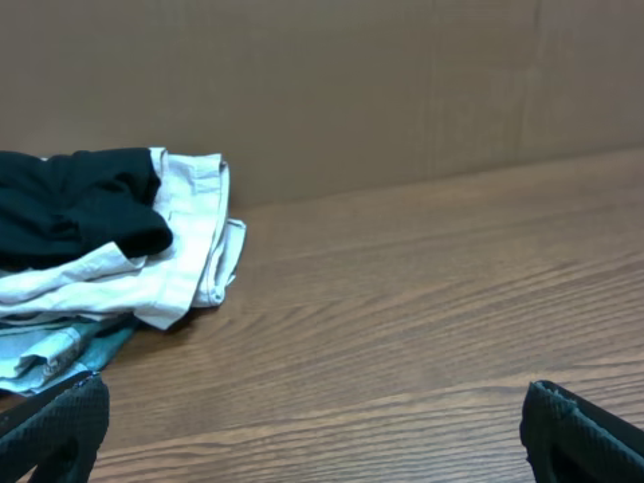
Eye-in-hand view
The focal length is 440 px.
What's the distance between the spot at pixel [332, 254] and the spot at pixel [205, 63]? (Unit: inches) 10.7
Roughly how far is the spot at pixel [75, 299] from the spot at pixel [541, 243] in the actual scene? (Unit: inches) 17.4
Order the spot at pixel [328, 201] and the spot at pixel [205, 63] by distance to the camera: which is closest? spot at pixel [205, 63]
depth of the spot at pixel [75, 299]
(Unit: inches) 12.9
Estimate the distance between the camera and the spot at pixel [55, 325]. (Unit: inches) 14.1
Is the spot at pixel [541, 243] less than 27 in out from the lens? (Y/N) Y
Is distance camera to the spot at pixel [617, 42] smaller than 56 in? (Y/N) Y
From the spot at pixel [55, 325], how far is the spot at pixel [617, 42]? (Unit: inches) 29.4
